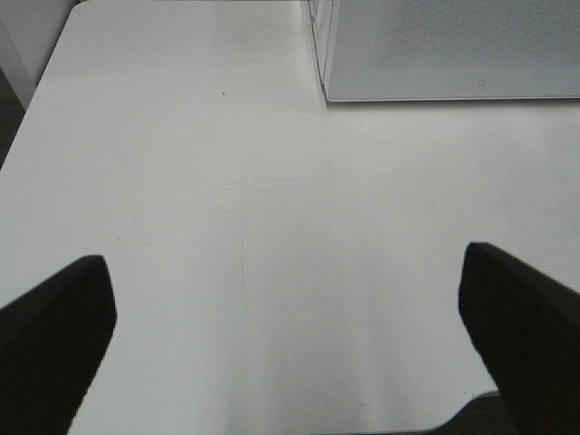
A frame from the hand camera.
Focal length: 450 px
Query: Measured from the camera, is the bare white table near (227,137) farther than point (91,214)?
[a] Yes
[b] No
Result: a
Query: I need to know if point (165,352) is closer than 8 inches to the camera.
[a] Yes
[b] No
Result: b
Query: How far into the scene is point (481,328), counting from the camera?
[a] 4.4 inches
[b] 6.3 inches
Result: a
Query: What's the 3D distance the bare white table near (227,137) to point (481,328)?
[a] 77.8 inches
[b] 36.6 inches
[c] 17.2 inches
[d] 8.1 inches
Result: c
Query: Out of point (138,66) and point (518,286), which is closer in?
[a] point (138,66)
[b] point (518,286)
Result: b
